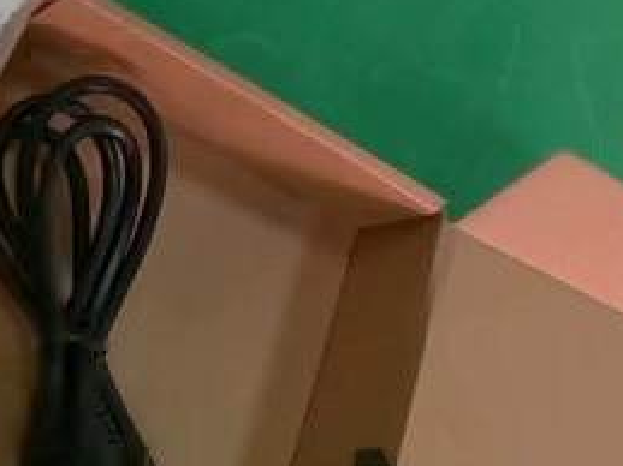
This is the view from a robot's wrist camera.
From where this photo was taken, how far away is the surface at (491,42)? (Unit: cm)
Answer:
48 centimeters
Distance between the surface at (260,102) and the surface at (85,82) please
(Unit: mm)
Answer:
63 millimeters
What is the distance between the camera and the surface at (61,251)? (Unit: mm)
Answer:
318 millimeters
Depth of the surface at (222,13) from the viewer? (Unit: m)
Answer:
0.39 meters
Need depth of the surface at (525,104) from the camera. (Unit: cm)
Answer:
49 centimeters
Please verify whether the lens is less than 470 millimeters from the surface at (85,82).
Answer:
Yes
